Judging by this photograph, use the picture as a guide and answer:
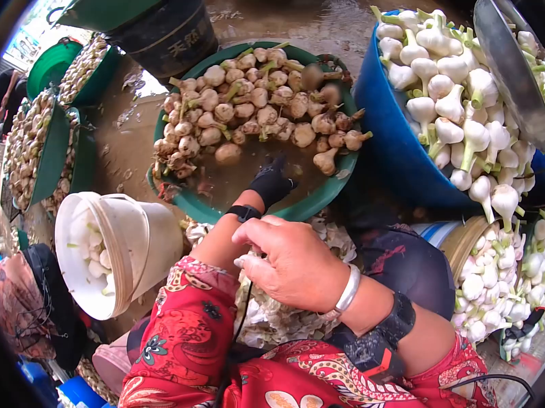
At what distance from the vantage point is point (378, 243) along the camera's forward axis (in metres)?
0.330

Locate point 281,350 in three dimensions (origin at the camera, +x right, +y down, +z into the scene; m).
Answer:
(0.011, 0.266, 0.311)

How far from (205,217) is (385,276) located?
1.350 feet

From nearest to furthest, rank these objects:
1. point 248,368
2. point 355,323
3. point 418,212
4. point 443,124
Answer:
1. point 355,323
2. point 248,368
3. point 443,124
4. point 418,212

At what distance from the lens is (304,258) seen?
163 mm

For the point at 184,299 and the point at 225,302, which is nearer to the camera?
the point at 184,299

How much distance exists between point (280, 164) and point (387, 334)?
376mm

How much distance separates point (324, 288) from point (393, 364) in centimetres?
10.0

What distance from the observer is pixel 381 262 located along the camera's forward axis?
0.917ft

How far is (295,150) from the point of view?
52.8 centimetres

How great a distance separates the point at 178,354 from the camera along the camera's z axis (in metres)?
0.142

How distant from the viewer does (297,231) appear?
0.178 meters

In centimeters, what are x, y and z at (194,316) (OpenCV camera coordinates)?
(-8.5, 11.9, 18.9)

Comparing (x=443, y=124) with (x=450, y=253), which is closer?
(x=443, y=124)

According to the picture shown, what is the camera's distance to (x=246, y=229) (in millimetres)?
202

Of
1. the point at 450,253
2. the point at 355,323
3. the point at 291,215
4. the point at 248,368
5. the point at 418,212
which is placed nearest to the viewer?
the point at 355,323

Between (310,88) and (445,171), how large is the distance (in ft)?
1.249

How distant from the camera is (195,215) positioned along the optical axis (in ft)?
1.606

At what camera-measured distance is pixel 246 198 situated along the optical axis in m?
0.360

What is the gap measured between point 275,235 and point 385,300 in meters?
0.117

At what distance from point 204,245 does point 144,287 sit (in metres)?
0.269

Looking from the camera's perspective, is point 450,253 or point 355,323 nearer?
point 355,323

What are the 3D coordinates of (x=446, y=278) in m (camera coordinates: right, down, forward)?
(0.224, 0.102, 0.189)
